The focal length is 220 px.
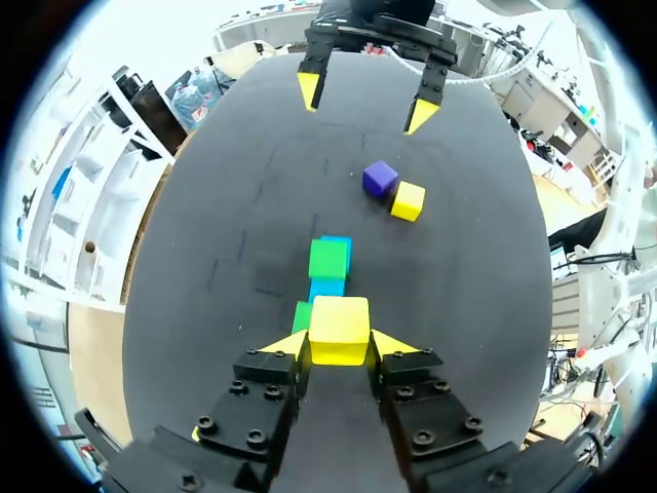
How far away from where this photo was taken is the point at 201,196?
27.1cm

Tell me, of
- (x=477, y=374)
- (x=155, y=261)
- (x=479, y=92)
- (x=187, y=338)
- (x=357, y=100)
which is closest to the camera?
(x=477, y=374)

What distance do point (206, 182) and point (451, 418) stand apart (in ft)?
1.213

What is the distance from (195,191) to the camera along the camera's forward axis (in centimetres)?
27.5

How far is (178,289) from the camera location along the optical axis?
229mm

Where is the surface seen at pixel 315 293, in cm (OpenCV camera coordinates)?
(-2.1, 3.9, 19.7)

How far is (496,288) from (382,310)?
0.157 metres

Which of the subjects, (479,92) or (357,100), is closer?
(357,100)

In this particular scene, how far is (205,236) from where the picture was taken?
251 millimetres

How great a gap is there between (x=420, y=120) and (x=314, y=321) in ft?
0.578

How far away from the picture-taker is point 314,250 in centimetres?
17.9

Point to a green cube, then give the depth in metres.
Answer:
(329, 258), 0.177 metres

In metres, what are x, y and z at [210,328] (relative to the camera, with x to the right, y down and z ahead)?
(-0.153, 0.092, 0.215)

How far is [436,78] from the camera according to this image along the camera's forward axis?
130 mm

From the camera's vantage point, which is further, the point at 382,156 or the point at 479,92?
the point at 479,92

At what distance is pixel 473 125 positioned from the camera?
0.311m

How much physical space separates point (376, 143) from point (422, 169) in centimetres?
7.9

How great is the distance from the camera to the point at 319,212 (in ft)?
0.840

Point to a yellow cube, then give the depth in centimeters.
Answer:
(339, 329), 10.4 centimeters
